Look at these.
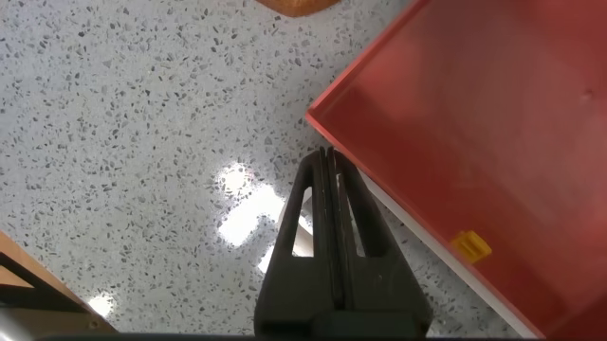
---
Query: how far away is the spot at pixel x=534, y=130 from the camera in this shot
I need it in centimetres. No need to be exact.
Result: Its depth is about 16 centimetres.
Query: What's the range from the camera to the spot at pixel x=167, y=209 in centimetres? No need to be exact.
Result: I'd say 19 centimetres.
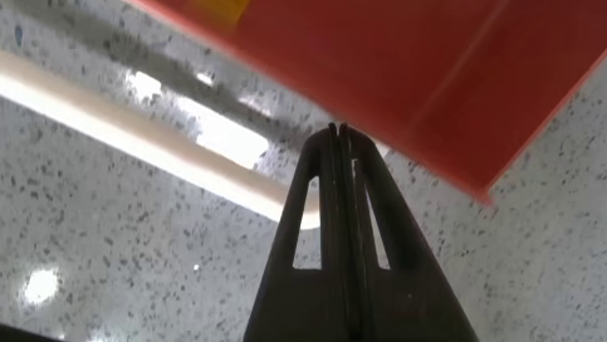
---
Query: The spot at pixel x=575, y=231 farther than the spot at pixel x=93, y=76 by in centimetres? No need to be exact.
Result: by 6 centimetres
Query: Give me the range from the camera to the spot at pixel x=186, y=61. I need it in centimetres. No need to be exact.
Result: Around 16 centimetres.
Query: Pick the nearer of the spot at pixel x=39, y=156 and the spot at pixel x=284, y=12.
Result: The spot at pixel x=284, y=12 is closer.
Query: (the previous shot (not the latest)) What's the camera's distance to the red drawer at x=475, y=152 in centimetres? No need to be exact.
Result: Maybe 17 centimetres.
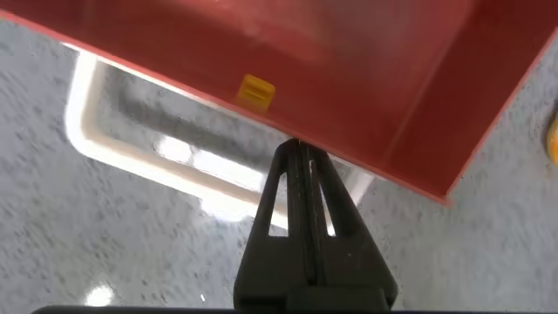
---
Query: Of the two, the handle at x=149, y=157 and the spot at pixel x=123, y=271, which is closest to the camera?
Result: Pretty sure it's the handle at x=149, y=157.
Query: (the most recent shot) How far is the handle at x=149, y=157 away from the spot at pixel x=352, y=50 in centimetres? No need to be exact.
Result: Roughly 14 centimetres.
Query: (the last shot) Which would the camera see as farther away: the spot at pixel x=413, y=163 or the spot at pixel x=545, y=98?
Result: The farther one is the spot at pixel x=545, y=98.
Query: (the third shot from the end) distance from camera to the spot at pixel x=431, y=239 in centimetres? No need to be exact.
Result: 18 centimetres from the camera.
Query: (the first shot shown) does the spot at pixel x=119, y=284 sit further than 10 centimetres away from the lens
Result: yes
